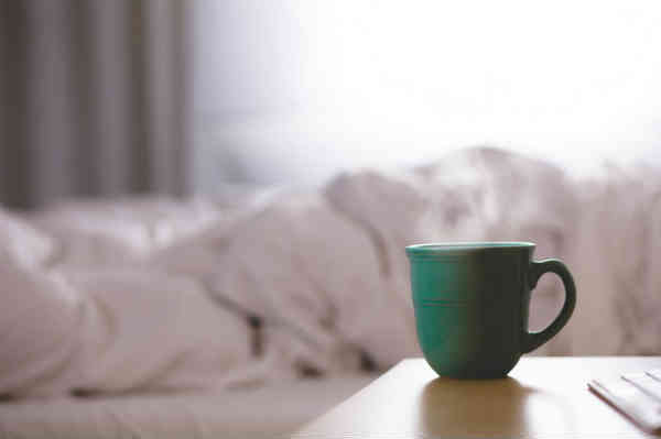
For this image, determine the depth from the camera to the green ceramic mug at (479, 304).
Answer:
I'd say 0.810 m.
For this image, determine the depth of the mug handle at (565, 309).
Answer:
I'd say 0.848 m.
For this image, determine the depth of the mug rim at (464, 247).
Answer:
I'd say 0.824 m.
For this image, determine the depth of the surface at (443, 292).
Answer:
I'd say 0.817 m.
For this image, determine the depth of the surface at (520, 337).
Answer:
I'd say 0.823 m.
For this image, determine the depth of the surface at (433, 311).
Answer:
I'd say 0.828 m.
